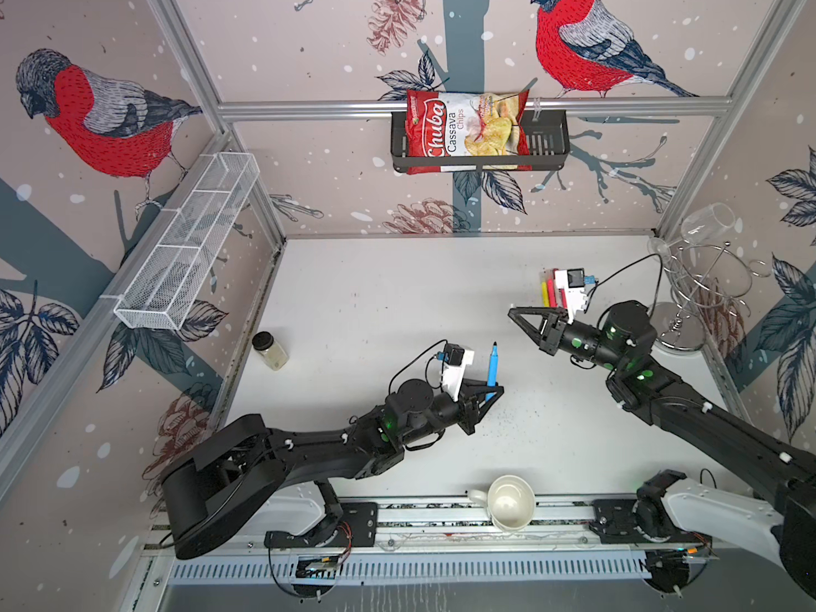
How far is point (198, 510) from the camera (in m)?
0.42
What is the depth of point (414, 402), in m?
0.61
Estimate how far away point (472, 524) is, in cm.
75.9
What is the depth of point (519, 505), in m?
0.76
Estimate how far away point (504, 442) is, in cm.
84.7
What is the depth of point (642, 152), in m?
1.07
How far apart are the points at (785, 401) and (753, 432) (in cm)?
45.6
